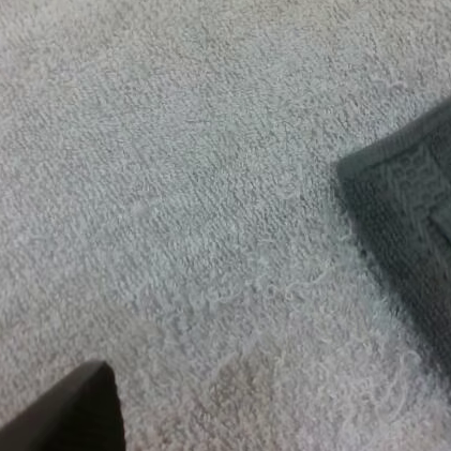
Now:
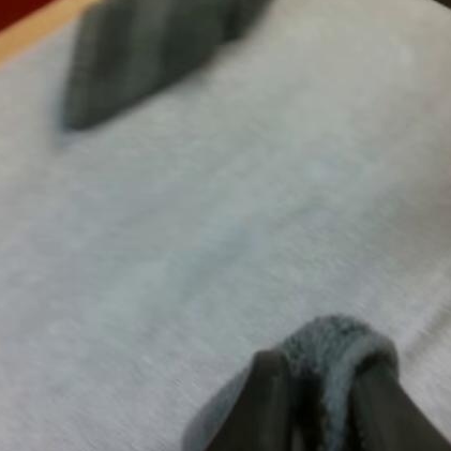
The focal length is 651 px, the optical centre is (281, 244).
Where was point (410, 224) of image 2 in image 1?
out of view
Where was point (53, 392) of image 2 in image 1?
out of view
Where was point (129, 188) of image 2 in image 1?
out of view
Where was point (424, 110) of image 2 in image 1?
out of view
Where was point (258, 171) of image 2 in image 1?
out of view
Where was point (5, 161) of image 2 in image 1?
out of view
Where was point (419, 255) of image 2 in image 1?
out of view
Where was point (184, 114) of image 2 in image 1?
out of view
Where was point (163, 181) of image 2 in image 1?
out of view
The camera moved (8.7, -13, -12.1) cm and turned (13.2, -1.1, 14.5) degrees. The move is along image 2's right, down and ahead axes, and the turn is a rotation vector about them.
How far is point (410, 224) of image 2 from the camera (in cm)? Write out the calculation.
Match in image 1: out of view, so can't triangulate
Depth by eye ≈ 44.7 cm
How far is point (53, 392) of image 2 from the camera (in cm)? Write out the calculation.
Match in image 1: out of view, so can't triangulate
Depth by eye ≈ 37.2 cm
